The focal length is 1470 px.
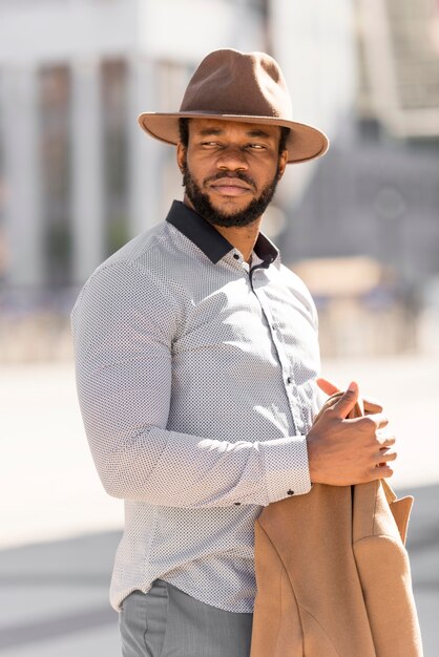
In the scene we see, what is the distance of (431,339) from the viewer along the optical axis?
3066cm

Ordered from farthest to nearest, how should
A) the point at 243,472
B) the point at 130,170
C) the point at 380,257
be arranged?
1. the point at 380,257
2. the point at 130,170
3. the point at 243,472

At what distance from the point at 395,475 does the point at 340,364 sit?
47.0ft

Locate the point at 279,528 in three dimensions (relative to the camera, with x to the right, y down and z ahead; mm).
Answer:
(108, 357, 2613)

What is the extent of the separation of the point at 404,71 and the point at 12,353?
967cm

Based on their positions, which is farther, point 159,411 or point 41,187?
point 41,187

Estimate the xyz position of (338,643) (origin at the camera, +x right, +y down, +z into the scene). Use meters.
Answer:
(0.21, 0.55, 2.54)

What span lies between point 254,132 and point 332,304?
2741 centimetres

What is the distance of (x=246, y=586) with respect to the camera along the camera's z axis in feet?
8.73

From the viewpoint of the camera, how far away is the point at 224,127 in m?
2.85

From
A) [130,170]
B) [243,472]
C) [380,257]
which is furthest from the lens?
[380,257]

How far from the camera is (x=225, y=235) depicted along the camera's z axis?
2.87 meters

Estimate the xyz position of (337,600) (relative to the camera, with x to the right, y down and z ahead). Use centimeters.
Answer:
(21, 48, 258)

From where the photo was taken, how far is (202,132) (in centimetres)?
286

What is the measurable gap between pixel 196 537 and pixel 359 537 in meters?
0.30

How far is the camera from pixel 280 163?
297cm

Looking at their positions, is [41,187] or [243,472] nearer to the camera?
[243,472]

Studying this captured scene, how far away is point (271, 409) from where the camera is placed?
9.04 ft

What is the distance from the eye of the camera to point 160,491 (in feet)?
8.57

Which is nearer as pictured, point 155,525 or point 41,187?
point 155,525

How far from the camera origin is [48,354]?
27656 millimetres

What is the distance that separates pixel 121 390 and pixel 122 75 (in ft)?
175

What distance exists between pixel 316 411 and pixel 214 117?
616 mm
